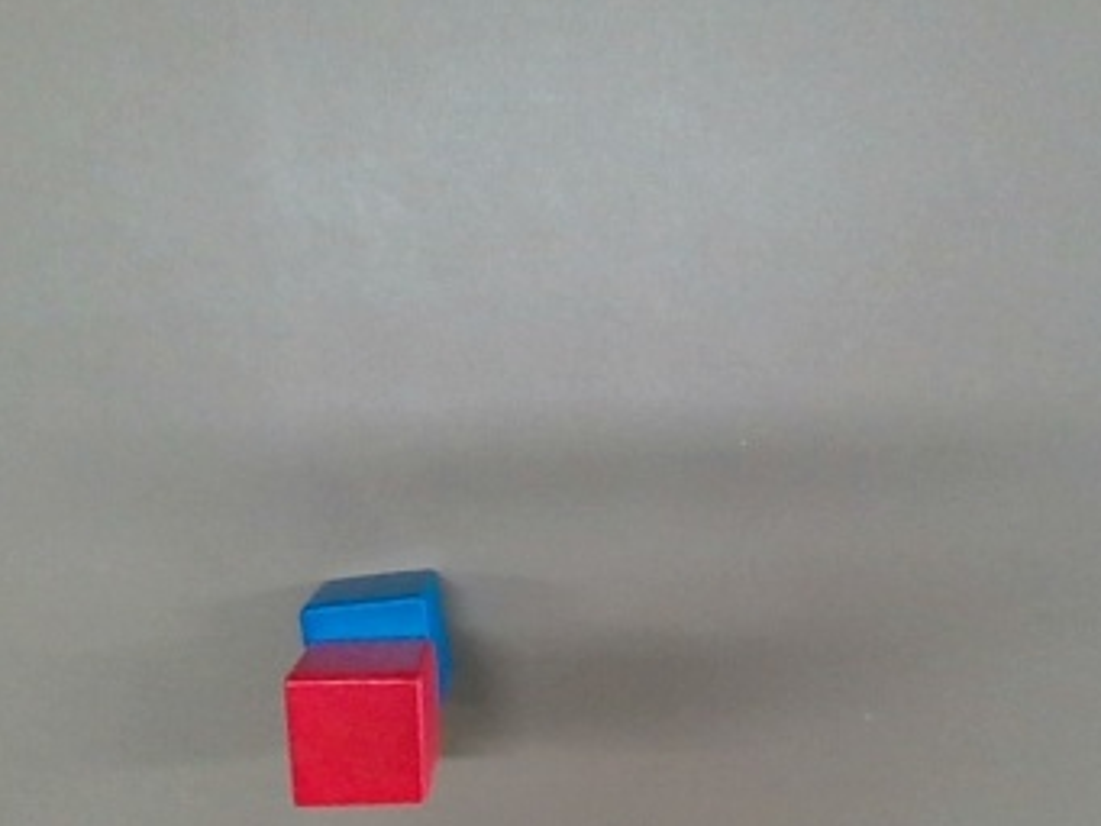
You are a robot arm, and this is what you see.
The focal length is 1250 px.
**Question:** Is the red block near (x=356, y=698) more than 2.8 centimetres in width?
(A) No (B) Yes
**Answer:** B

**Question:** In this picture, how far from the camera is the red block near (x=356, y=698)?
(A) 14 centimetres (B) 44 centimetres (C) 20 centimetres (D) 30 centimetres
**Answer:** B

